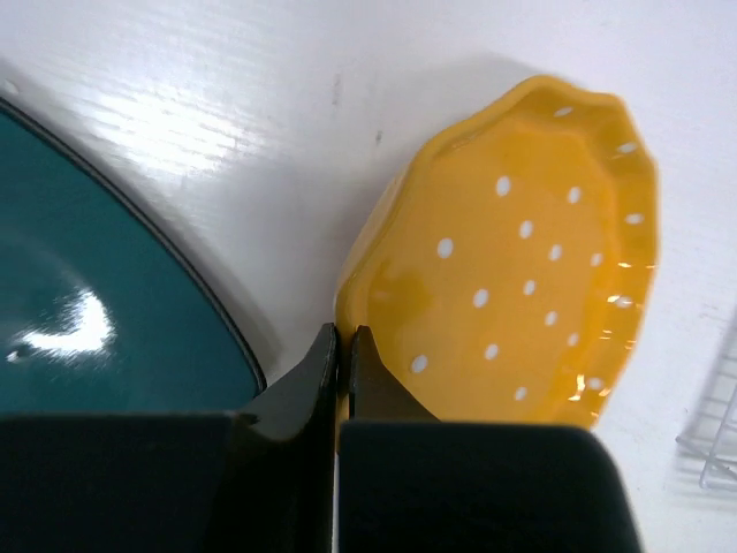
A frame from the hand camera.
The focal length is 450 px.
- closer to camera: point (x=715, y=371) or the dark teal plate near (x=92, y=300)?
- The dark teal plate near (x=92, y=300).
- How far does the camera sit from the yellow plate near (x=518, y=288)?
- 20.7 cm.
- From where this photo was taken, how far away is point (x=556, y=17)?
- 21.8 cm.
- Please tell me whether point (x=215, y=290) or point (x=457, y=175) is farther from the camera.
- Point (x=215, y=290).
